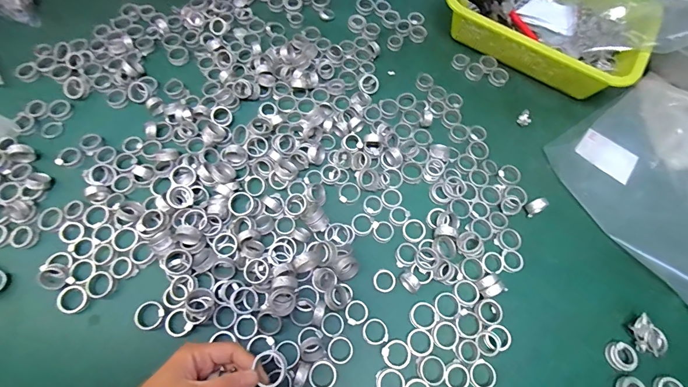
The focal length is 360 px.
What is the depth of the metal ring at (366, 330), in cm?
36.8
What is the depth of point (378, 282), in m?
0.389
